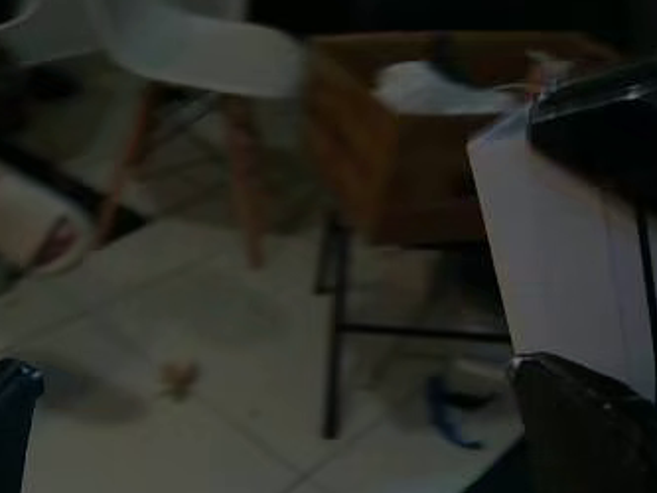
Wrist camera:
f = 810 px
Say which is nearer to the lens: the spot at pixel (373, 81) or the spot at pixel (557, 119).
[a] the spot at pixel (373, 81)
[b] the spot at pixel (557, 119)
[b] the spot at pixel (557, 119)
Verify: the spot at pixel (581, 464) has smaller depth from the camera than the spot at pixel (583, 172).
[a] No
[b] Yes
[b] Yes
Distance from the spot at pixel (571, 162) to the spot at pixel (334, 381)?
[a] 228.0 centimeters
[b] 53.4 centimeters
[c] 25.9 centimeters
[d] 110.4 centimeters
[d] 110.4 centimeters
